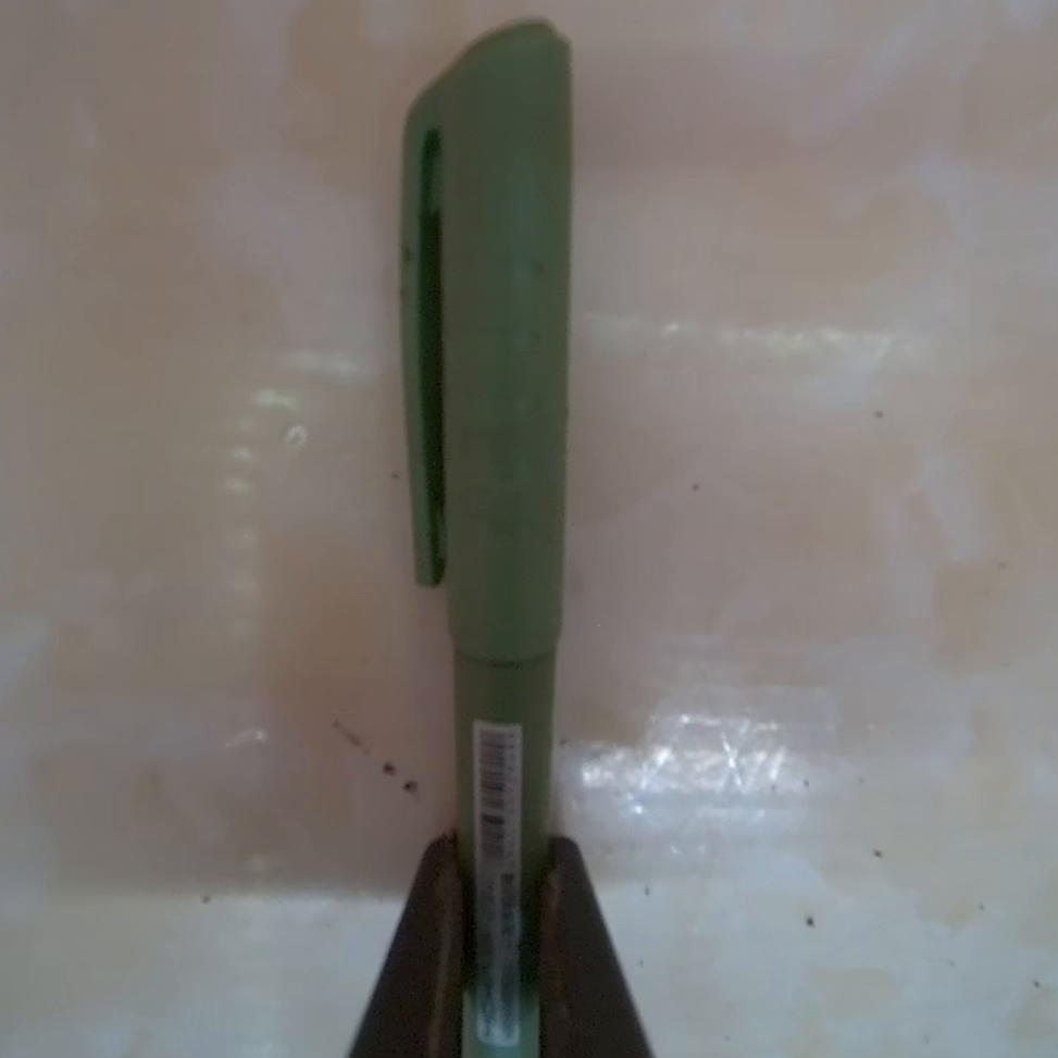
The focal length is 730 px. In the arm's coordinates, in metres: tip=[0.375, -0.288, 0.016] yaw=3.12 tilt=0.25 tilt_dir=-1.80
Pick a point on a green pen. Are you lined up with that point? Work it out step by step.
Green pen: pixel (487, 127)
Going straight down, the gripper lands at: (491, 877)
Gap right in the image ≈ 0.000 m
Gap up in the image ≈ 0.083 m
Image right, in the arm's axes = (cos(yaw), sin(yaw)) = (cos(3.12), sin(3.12)) = (-1.000, 0.022)
Image up, in the arm's axes = (-sin(yaw), cos(yaw)) = (-0.022, -1.000)
Move = gap right × image right + gap up × image up = 0.000 × (-1.000, 0.022) + 0.083 × (-0.022, -1.000) = (-0.002, -0.083) m
Target = tip + move = (0.375, -0.288) + (-0.002, -0.083) = (0.373, -0.371) m
Distance to move = √((-0.002)² + (-0.083)²) = 0.083 m
Lined up (within 0.02 m)? 0.083 ≥ 0.02, so no
